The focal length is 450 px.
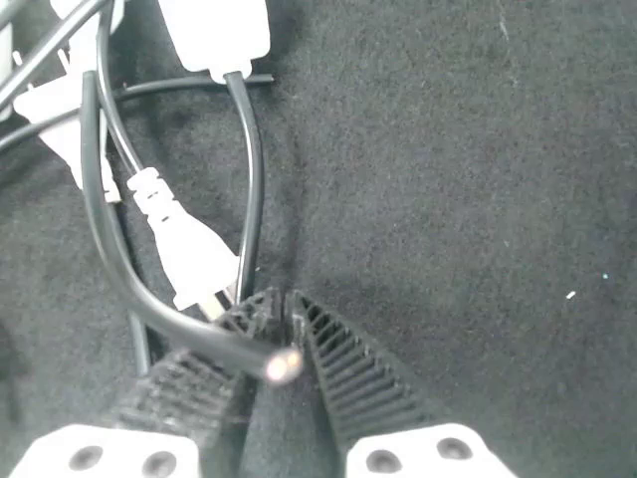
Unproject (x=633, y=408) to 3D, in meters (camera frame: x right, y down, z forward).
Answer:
(0.093, 0.051, 0.130)

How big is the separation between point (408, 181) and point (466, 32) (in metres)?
0.049

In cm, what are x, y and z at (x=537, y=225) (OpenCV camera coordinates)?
(6.6, -0.2, 13.2)

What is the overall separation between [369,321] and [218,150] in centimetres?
6.9

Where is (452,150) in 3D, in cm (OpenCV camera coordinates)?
(4.2, -2.4, 13.5)

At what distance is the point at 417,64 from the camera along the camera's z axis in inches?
5.39

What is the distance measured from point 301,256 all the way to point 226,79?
0.055m

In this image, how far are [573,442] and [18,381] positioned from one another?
6.47 inches

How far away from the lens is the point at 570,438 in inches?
5.09

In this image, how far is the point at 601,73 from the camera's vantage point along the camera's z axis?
0.134 metres

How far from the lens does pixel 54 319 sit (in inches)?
5.41

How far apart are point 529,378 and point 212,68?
0.127 metres

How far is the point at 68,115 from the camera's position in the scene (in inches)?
5.18

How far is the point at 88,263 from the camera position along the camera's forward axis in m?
0.138

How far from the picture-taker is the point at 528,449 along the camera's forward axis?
0.129 meters

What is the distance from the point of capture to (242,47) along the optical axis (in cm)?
12.6

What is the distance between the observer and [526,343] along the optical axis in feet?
0.433
